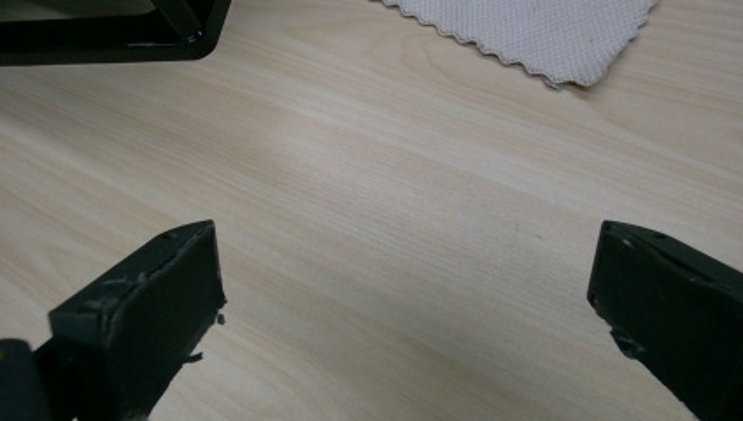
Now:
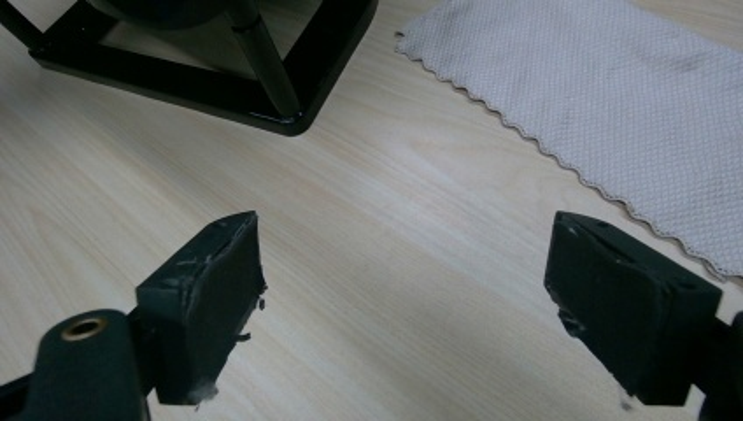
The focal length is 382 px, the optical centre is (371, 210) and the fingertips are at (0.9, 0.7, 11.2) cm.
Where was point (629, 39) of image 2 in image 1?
out of view
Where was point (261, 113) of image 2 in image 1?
[154, 41]
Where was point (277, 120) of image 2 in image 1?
[176, 43]
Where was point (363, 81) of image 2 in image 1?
out of view
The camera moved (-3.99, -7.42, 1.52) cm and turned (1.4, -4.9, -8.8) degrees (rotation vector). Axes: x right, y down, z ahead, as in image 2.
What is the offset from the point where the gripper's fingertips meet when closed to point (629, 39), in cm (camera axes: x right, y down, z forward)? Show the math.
Match in image 1: out of view, so can't triangulate
Depth ~ 24.2 cm
Right of the camera ~ 16.6 cm
Down from the camera ~ -10.9 cm
Offset = (right, down, depth) - fingertips = (16.6, -10.9, 24.2) - (0.9, 0.7, 11.2) = (15.7, -11.6, 13.0) cm
Would closing now pinch that exact spot? no
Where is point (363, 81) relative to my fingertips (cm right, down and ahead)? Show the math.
Match in image 1: out of view, so can't triangulate
Depth ~ 25.9 cm
Right of the camera = (x - centre x) * depth / focal length = (363 - 371) * 25.9 / 382 = -0.5 cm
Down from the camera = (y - centre y) * depth / focal length = (81 - 210) * 25.9 / 382 = -8.7 cm
Offset = (right, down, depth) - fingertips = (-0.5, -8.7, 25.9) - (0.9, 0.7, 11.2) = (-1.4, -9.4, 14.7) cm
Would closing now pinch that exact spot? no
